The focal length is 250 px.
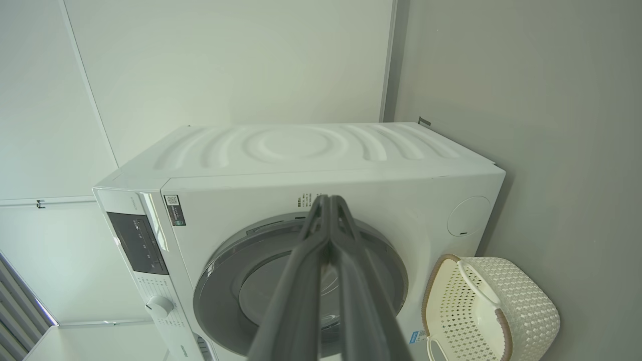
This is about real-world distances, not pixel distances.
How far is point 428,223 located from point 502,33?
0.437m

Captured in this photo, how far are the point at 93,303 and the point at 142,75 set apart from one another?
3.830ft

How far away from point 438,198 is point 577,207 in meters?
0.211

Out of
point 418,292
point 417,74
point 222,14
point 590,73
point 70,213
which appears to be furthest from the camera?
point 70,213

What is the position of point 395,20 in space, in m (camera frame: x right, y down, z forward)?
(0.278, -0.572, 0.886)

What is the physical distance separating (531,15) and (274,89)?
2.372ft

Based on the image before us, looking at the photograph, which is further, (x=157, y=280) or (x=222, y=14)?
(x=222, y=14)

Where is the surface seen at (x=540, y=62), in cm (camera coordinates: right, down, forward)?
(40.8, -21.4, 43.7)

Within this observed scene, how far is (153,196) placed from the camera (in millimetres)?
381

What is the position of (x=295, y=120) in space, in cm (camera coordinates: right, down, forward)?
(-9.0, -23.0, 96.9)

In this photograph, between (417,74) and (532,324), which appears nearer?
(532,324)

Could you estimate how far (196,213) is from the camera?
16.03 inches

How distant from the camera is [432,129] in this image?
77.8 cm

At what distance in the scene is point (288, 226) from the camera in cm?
40.5

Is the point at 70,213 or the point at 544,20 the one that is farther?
the point at 70,213

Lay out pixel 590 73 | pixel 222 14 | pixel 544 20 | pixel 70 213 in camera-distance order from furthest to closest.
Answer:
pixel 70 213 → pixel 222 14 → pixel 544 20 → pixel 590 73

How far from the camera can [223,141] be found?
20.86 inches

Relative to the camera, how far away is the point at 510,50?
1.638 feet

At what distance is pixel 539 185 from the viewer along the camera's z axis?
446mm

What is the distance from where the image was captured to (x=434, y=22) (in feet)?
2.463

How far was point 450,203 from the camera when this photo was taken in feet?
1.625

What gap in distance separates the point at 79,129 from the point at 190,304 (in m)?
0.809

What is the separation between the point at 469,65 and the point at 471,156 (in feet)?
0.794
